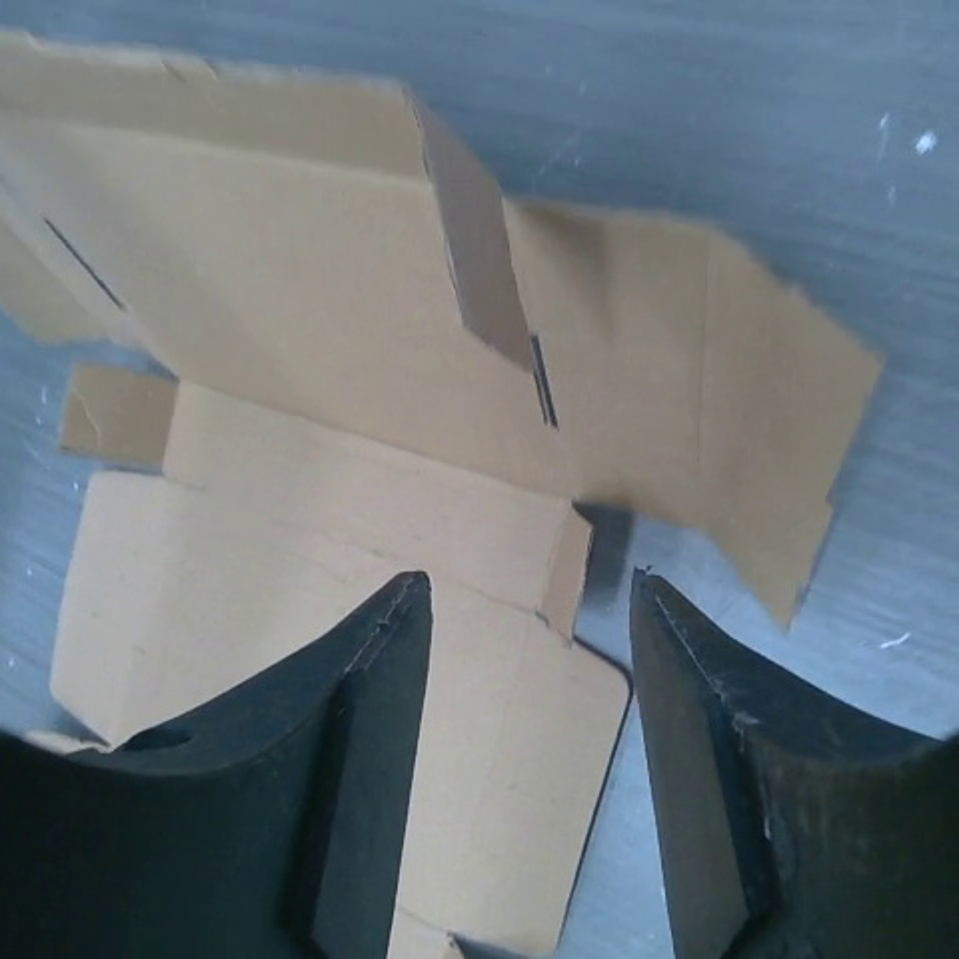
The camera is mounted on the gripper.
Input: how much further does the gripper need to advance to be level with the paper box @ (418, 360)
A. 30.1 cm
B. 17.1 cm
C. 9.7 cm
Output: B
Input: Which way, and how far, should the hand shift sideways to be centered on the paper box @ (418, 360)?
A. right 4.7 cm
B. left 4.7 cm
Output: B
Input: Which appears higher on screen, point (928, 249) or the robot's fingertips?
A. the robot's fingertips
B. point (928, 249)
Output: B
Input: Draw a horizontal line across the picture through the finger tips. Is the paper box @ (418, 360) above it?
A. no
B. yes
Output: B
